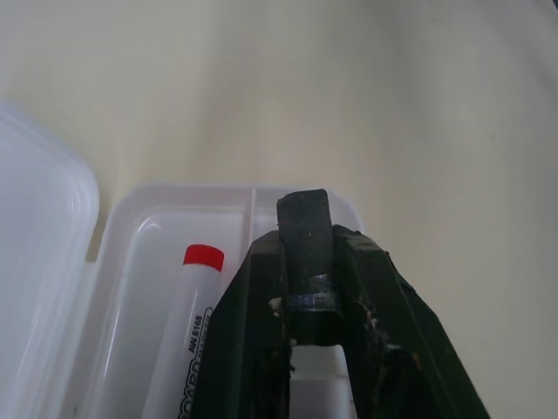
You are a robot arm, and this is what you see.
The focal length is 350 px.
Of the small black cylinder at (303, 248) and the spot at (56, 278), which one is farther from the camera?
The spot at (56, 278).
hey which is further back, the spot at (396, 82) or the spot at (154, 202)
The spot at (396, 82).
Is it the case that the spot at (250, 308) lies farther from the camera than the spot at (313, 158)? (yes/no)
No.
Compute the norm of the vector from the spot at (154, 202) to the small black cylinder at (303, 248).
0.078 meters.
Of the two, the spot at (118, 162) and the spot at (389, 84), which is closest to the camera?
The spot at (118, 162).
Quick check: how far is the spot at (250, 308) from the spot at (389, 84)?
0.158 meters.
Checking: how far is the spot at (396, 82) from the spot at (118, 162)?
0.144 meters.
